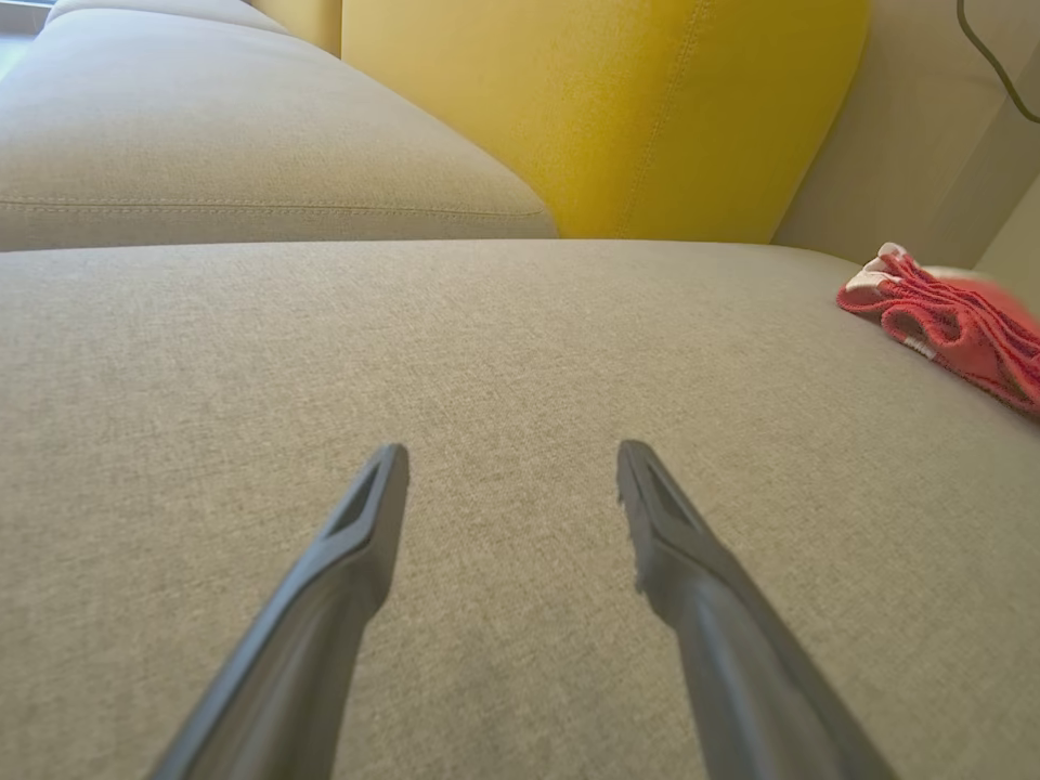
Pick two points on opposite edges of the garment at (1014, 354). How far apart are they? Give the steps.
True span ~ 5.3 cm
Endpoints: (990, 396), (1035, 319)
Span in pixels = sqrt((1035 - 990)**2 + (396 - 319)**2) = 89 px
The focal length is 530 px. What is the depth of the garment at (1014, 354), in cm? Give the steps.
Distance = focal length * true span / span in pixels = 530 * 5.3 / 89 = 31.6 cm
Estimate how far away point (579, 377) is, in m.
0.215
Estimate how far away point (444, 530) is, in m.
0.141
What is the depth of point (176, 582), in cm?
11.5
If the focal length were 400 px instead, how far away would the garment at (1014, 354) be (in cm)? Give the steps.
Distance = focal length * true span / span in pixels = 400 * 5.3 / 89 = 23.8 cm
